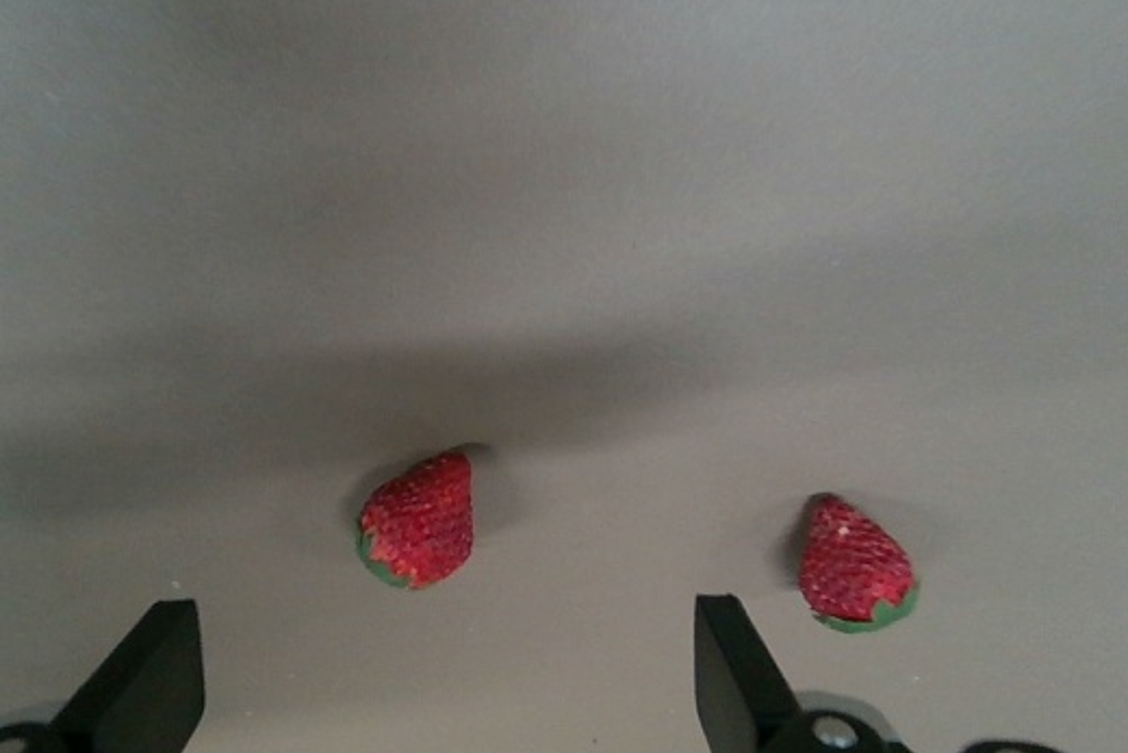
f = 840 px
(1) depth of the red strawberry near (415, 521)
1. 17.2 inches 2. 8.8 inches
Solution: 2
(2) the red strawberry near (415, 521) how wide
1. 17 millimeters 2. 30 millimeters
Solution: 2
